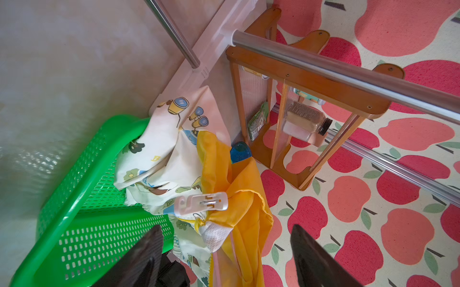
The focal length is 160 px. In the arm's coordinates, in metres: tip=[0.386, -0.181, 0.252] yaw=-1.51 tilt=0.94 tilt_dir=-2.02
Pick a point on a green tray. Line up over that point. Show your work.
Green tray: pixel (88, 229)
Where the gripper would land: (74, 83)
Error right in the picture ≈ -0.122 m (measured parallel to the ground, though from here the point appears right of the landing spot)
Error up in the picture ≈ -0.209 m
Picture right, in the arm's axes = (cos(yaw), sin(yaw)) = (cos(-1.51), sin(-1.51)) = (0.061, -0.998)
Picture up, in the arm's axes = (-sin(yaw), cos(yaw)) = (0.998, 0.061)
Move = error right · picture right + error up · picture up = -0.122 · (0.061, -0.998) + (-0.209) · (0.998, 0.061) = (-0.216, 0.109) m
Target = tip + move = (0.386, -0.181) + (-0.216, 0.109) = (0.170, -0.072) m
Length of the move = √((-0.216)² + 0.109²) = 0.242 m
Lined up already (within 0.02 m)? 0.242 ≥ 0.02, so no
